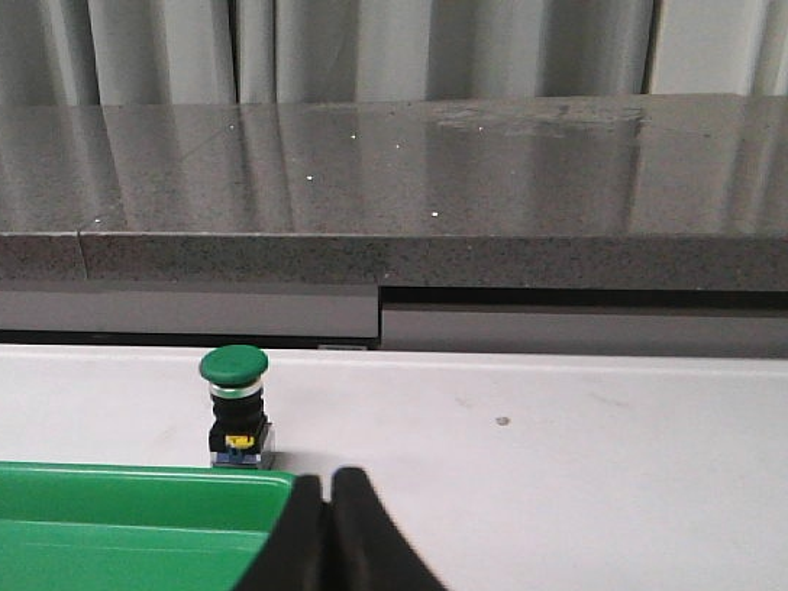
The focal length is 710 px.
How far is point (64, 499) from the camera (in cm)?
38.9
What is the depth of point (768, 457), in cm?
42.6
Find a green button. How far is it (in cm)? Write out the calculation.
Location: (232, 365)
Edges: (200, 365), (267, 365)
Size in pixels = 267 - 200 = 67 px
Real size ≈ 3.6 cm
Distance = focal length * real size / size in pixels = 710 * 3.6 / 67 = 38.1 cm
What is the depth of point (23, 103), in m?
1.055
